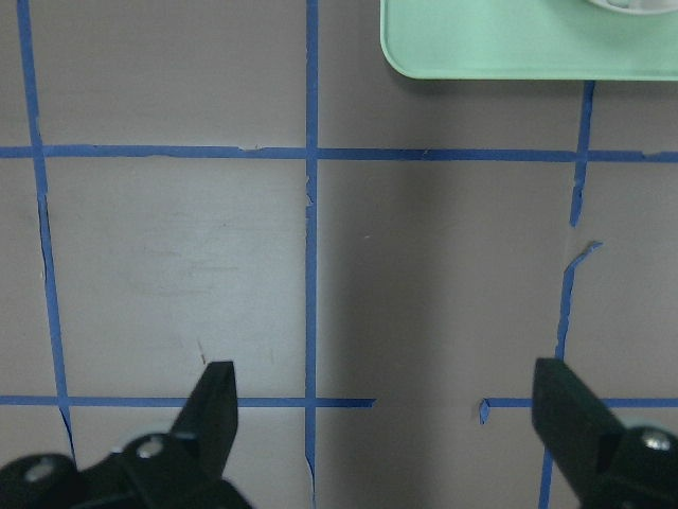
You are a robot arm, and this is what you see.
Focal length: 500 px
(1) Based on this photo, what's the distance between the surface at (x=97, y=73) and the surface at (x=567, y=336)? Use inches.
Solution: 19.2
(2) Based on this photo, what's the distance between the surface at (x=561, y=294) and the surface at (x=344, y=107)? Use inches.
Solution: 10.4
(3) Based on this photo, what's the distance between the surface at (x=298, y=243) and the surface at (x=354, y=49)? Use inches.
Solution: 6.9
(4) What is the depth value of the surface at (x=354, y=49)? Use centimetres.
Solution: 42.2
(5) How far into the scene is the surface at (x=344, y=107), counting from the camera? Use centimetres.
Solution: 43.1
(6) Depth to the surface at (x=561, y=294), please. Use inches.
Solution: 18.4
